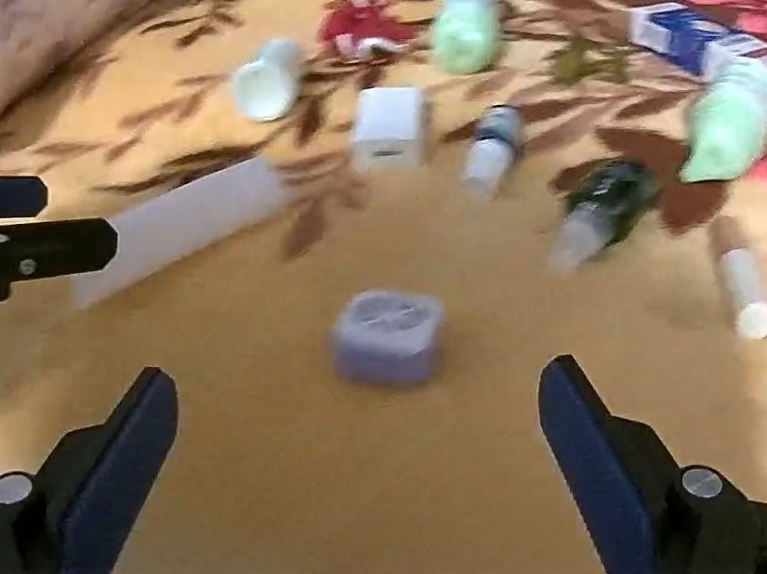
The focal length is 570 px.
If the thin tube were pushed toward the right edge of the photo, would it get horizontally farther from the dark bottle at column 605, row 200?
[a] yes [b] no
[a] yes
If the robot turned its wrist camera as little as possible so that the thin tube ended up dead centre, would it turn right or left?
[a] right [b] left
[a] right
